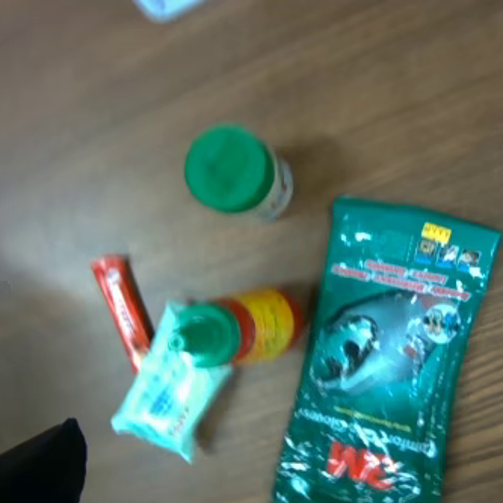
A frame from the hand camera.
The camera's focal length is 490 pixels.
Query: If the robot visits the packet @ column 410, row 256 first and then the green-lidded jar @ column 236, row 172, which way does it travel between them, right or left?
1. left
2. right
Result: 1.
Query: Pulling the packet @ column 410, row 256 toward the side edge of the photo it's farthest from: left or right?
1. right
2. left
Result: 2.
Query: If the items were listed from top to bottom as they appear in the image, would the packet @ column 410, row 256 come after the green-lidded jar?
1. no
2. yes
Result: 2.
